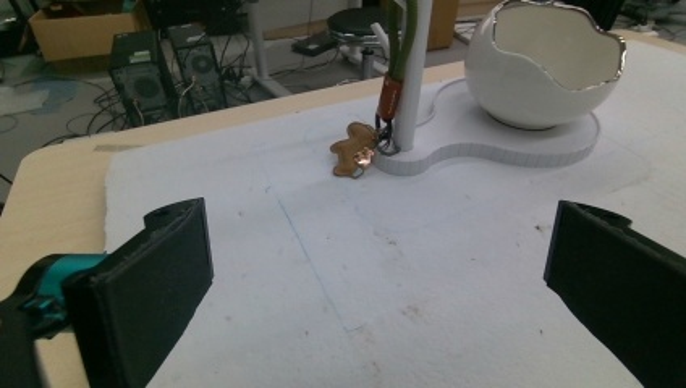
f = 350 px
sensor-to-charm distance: 0.319 m
